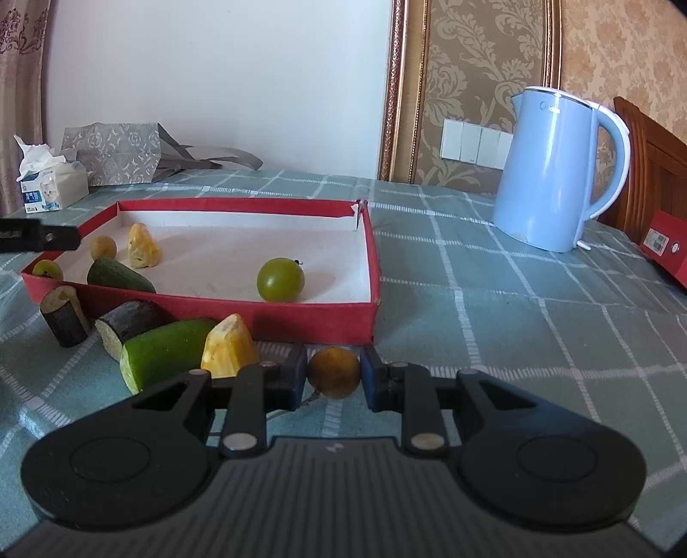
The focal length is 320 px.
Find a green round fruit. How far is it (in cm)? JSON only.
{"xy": [280, 279], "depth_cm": 22.7}
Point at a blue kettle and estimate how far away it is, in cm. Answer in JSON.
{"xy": [554, 172], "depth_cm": 35.6}
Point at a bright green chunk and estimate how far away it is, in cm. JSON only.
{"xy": [163, 352], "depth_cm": 15.2}
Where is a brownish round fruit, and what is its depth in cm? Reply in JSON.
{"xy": [334, 372], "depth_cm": 12.1}
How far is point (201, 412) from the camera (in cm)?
7.4
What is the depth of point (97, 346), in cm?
18.1
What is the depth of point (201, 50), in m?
0.658
